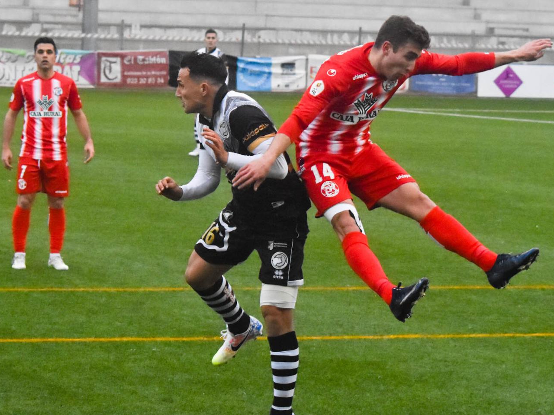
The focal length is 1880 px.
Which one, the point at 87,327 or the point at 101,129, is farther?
the point at 101,129

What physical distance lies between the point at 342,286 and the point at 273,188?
238 inches

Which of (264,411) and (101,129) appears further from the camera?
(101,129)

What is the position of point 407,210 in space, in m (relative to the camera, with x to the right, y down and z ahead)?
(0.85, 0.02, 12.32)

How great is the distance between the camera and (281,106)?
5409 centimetres

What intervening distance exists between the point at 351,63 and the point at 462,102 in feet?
171

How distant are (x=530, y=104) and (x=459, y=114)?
9790 mm

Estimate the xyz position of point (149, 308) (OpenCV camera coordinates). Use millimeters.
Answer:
(-1005, 798, 14793)

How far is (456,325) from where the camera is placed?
1406 cm

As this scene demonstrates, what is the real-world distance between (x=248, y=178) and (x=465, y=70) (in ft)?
10.7

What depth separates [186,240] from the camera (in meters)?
19.9

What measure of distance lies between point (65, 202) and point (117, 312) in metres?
9.43

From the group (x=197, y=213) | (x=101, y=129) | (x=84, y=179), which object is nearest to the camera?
(x=197, y=213)

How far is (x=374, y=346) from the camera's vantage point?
1306 centimetres

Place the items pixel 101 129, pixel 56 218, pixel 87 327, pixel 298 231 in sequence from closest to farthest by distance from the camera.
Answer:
1. pixel 298 231
2. pixel 87 327
3. pixel 56 218
4. pixel 101 129

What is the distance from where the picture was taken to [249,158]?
9.81 meters

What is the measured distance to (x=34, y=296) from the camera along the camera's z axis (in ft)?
50.5

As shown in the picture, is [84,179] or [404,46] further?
[84,179]

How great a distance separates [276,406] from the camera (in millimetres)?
10109

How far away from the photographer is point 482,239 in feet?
66.8

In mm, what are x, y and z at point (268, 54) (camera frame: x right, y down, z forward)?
(-368, -6348, 78065)

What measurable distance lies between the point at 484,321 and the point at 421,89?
55.4 metres

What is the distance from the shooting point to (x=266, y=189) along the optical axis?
10.4 meters
